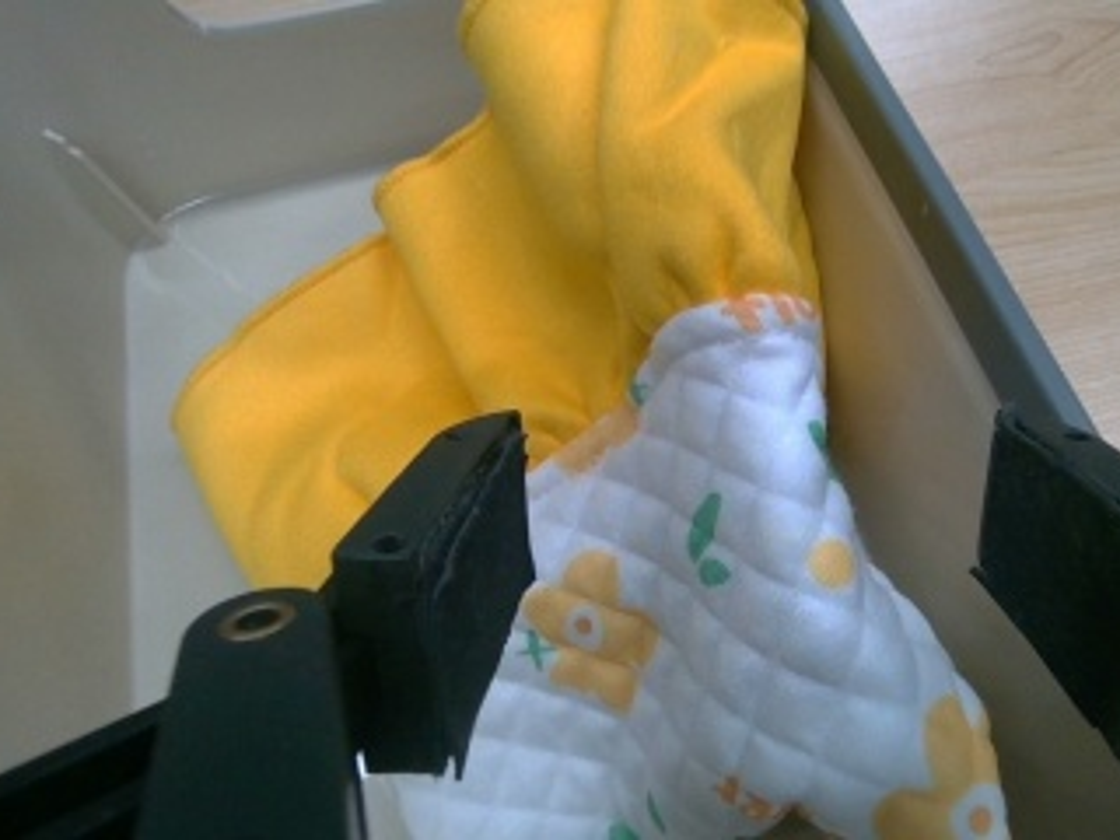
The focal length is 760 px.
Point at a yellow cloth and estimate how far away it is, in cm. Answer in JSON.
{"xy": [596, 215], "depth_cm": 12.9}
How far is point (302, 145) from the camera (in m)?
0.22
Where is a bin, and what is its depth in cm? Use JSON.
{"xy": [166, 148], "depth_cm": 20.9}
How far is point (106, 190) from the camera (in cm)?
20.6
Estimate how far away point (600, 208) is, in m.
0.13
